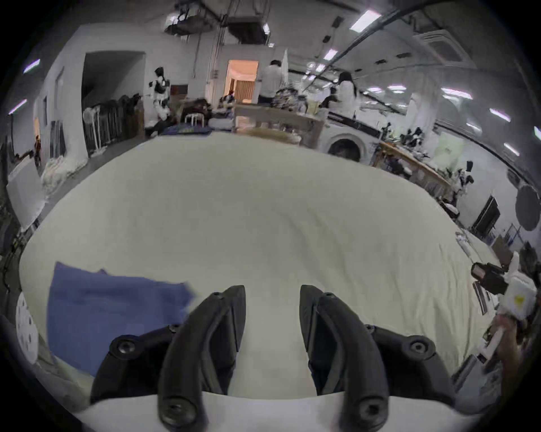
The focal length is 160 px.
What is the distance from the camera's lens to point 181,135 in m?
0.689

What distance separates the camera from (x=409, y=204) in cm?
60.8

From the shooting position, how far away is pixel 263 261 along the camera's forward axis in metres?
0.252

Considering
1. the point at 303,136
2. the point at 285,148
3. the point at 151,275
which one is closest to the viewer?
the point at 151,275

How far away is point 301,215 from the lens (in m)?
0.366

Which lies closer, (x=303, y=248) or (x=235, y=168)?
(x=303, y=248)

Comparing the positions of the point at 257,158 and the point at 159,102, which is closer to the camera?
the point at 257,158

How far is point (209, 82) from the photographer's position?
13.364 ft

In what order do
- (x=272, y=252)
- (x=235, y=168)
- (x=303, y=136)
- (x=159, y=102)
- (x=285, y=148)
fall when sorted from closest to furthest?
(x=272, y=252) < (x=235, y=168) < (x=285, y=148) < (x=303, y=136) < (x=159, y=102)

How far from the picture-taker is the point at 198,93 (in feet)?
13.479

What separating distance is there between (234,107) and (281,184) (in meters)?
1.318

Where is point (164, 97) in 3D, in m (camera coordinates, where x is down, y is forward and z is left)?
(-2.520, 2.269, 2.233)

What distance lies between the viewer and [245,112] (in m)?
1.335

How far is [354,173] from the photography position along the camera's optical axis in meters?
0.723

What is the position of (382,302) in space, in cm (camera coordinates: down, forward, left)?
(16.1, 22.5, -21.0)

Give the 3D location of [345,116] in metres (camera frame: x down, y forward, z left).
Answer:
(-0.903, 1.157, -0.665)

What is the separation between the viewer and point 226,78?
4.369 metres

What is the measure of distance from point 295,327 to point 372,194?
59.4 centimetres

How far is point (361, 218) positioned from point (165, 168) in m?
0.600

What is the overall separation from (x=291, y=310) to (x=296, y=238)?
0.467 feet

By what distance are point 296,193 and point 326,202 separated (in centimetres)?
9.1

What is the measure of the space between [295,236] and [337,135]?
1.366 meters
